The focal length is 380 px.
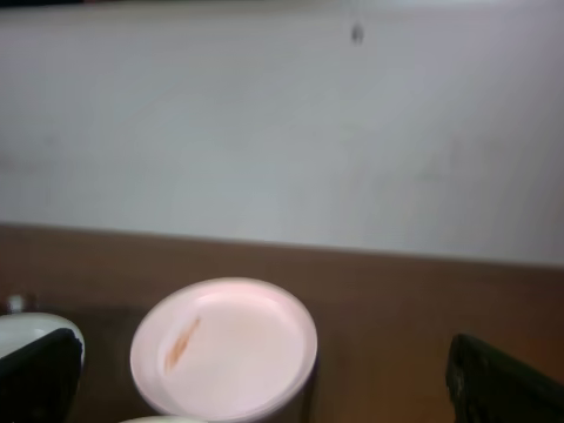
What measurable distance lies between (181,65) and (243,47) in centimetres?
10.6

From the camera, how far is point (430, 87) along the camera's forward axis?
54.4 cm

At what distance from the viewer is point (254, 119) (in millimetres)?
604

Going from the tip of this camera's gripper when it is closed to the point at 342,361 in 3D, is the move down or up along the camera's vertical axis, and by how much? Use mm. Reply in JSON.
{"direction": "down", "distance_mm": 124}

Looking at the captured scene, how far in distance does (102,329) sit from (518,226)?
1.982ft

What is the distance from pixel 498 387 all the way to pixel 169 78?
624 mm

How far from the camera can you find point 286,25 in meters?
0.546

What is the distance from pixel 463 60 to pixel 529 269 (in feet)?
1.075

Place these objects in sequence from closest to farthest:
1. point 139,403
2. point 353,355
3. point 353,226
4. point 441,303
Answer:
point 139,403 < point 353,355 < point 441,303 < point 353,226

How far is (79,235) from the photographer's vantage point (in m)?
0.701

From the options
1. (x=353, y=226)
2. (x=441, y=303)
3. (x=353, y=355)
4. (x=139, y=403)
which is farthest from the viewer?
(x=353, y=226)

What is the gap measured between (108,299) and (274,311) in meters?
0.233

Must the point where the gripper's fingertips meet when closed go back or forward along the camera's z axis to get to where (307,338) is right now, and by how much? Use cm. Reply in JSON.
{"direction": "forward", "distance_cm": 31.3}

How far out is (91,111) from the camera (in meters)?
0.647

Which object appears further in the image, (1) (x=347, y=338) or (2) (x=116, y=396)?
(1) (x=347, y=338)

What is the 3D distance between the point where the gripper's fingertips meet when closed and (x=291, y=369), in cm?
31.5

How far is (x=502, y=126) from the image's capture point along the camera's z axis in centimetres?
54.8

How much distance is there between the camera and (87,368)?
384mm

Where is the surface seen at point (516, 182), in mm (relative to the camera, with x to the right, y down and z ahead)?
(342, -42, 573)

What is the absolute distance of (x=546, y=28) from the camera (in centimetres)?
49.8

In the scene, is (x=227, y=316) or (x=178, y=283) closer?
(x=227, y=316)

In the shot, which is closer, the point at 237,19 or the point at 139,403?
the point at 139,403

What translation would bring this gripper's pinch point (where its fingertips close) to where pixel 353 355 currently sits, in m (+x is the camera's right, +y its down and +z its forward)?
(0.082, 0.121, 0.321)

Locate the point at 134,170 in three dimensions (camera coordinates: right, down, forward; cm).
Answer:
(-26.7, -7.3, 67.4)

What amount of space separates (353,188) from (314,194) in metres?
0.063

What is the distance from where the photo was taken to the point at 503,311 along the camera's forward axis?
19.45 inches

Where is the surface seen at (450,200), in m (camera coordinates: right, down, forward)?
(0.258, -0.017, 0.598)
